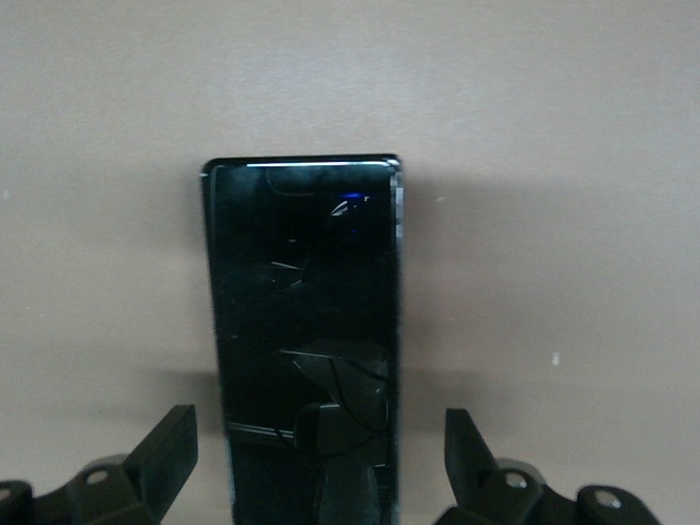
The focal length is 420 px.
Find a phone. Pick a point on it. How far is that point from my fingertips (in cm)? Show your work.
Where the fingertips would meet: at (324, 418), depth ≈ 16.4 cm
Phone: at (304, 229), depth ≈ 14.4 cm
Ahead = object depth − fingertip depth = 14.4 − 16.4 = -2.0 cm
Right of the fingertips ≈ -0.6 cm
Down from the fingertips ≈ -7.2 cm
Distance = √(ahead² + right² + down²) = √((-2.0)² + (-0.6)² + (-7.2)²) = 7.5 cm
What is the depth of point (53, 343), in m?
0.176
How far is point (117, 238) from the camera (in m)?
0.165
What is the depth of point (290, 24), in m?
0.147
